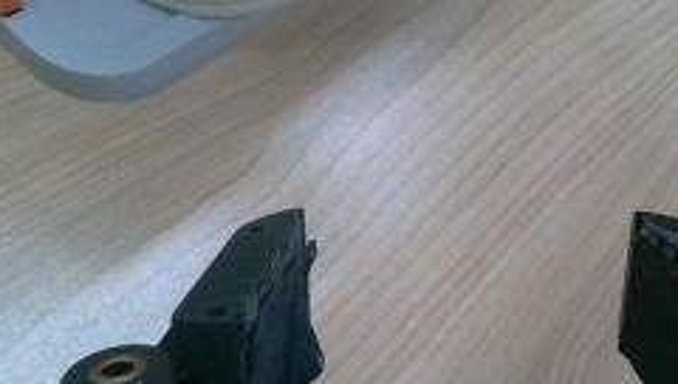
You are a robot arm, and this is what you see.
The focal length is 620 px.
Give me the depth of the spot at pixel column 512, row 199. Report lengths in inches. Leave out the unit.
8

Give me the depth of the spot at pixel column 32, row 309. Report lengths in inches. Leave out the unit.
6

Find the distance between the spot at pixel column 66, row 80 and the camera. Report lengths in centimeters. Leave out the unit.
18

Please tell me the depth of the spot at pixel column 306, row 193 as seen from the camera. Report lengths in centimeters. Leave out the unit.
19

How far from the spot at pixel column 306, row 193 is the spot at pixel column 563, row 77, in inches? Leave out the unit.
5

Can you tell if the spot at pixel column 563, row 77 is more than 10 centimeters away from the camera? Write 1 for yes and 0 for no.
1

